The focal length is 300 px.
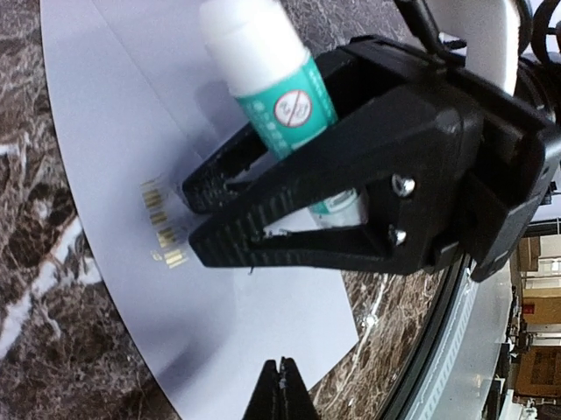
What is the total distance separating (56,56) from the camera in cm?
8.2

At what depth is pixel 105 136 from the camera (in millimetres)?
95

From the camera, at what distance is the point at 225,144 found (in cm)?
10.2

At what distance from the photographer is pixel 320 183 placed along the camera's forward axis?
0.071 meters

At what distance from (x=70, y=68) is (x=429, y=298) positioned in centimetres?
30.8

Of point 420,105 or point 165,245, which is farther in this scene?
point 165,245

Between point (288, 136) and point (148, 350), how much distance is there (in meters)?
0.089

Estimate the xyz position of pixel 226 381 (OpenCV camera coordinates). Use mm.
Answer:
(-20, 73, 114)

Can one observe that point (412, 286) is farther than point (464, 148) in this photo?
Yes

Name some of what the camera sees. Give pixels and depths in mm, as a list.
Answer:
- envelope (114,122): 97 mm
- green label (280,87): 69 mm

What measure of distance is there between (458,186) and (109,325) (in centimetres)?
11.8

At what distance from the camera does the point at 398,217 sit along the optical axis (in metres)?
0.077

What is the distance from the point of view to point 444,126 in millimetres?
58

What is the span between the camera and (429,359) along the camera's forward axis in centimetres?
24.4

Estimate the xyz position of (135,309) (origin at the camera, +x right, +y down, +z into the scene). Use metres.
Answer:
(-0.049, 0.035, 0.095)

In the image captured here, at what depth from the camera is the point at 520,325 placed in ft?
8.685

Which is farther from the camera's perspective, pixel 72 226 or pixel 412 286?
pixel 412 286

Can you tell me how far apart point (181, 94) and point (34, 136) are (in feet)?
0.204
